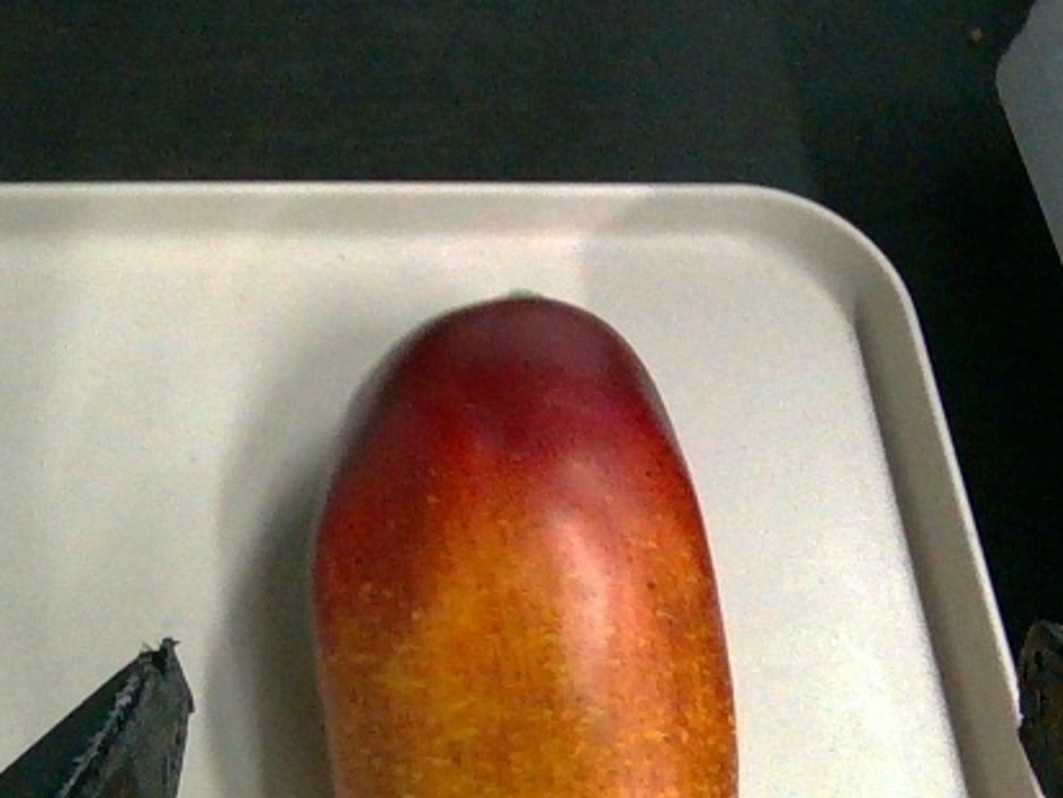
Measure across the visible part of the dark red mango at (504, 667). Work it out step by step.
Real size: about 5.5 cm
Opposite edges: (320, 686), (724, 646)
Size in pixels = sqrt((724 - 320)^2 + (686 - 646)^2) = 406 px
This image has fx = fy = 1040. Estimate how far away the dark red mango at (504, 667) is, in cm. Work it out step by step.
Distance from the camera = focal length * real size / size in pixels = 1040 * 5.5 / 406 = 14.1 cm
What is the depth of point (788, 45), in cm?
26.6
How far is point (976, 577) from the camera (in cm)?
18.9
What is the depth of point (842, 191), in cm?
24.2
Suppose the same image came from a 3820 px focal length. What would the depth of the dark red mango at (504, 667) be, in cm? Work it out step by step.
Distance from the camera = focal length * real size / size in pixels = 3820 * 5.5 / 406 = 51.7 cm
